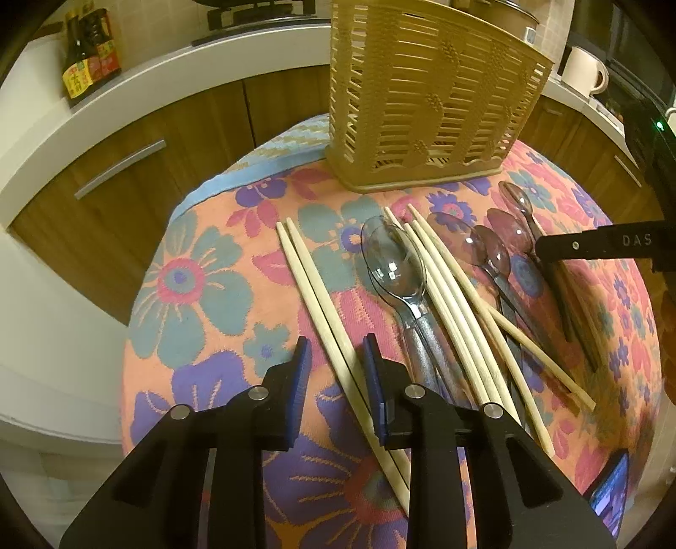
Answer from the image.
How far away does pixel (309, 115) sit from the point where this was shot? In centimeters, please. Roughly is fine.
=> 29
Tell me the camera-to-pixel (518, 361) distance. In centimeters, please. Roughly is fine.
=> 13
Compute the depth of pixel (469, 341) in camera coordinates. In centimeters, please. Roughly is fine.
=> 13
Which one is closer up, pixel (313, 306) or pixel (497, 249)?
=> pixel (313, 306)
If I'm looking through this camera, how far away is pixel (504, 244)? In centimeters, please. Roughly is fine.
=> 17
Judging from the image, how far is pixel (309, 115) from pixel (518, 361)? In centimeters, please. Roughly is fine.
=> 35
